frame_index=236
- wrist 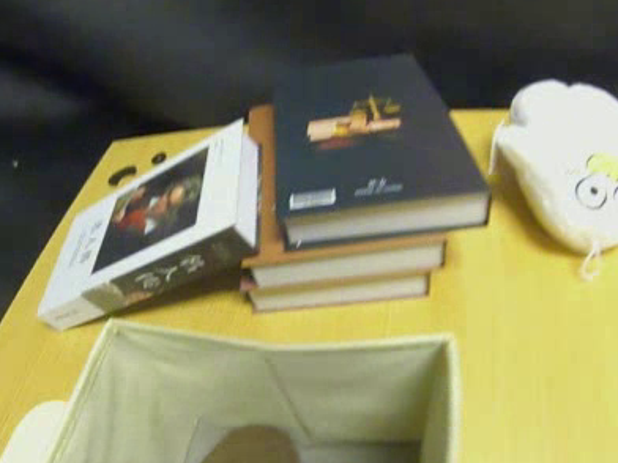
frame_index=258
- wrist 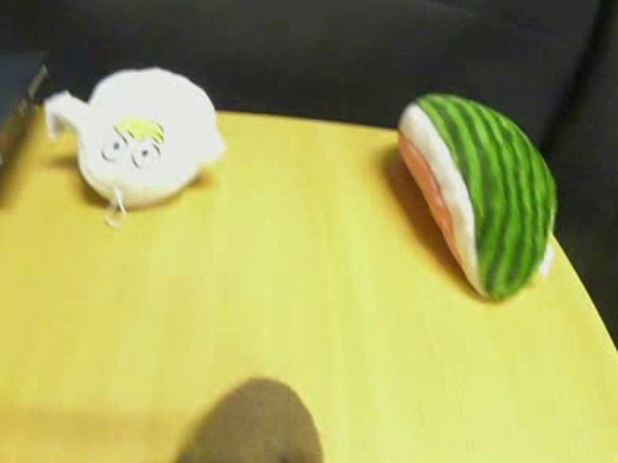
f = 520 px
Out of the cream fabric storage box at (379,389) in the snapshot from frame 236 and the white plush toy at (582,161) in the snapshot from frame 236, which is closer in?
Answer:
The cream fabric storage box
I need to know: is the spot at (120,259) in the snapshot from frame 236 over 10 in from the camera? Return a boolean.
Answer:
True
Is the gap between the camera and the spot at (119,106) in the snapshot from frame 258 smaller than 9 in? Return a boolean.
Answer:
False
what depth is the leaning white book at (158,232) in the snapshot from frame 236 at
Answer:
17.7 in
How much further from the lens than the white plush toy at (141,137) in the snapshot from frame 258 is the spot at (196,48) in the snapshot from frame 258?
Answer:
11.5 in
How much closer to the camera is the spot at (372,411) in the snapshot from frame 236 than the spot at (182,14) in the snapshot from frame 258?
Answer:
17.7 in
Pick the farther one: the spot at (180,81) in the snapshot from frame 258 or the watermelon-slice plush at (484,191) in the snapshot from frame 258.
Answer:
The spot at (180,81) in the snapshot from frame 258
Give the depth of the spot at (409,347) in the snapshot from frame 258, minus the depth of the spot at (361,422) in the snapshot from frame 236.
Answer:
4.6 in
